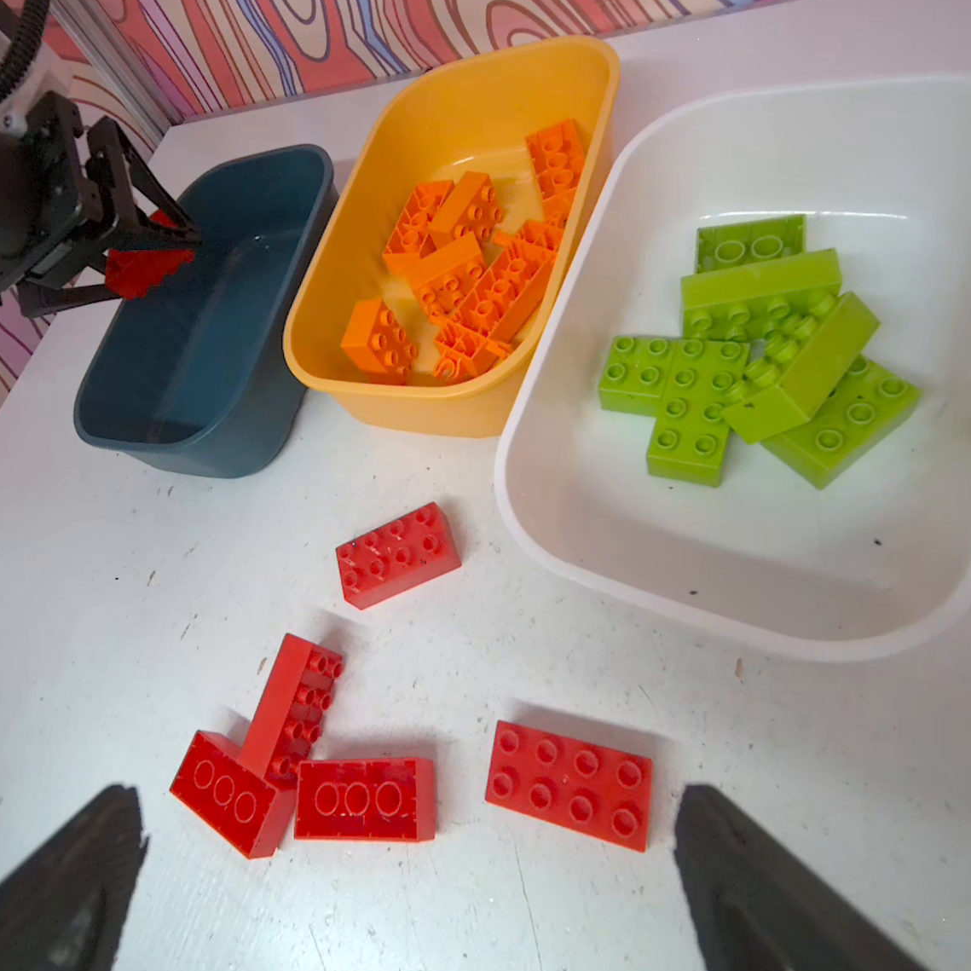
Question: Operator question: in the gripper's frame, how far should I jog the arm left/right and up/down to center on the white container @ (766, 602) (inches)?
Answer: right: 6.2 inches and down: 2.5 inches

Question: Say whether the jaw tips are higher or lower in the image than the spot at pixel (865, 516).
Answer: lower

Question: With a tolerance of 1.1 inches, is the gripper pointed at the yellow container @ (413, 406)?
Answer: yes

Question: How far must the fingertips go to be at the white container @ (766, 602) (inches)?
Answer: 8.5 inches

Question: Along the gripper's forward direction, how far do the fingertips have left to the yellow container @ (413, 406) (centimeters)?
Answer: 23.0 centimeters

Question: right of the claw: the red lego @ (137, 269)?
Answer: no

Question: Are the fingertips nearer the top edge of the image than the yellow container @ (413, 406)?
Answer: no

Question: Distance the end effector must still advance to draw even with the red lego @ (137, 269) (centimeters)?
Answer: 34.5 centimeters

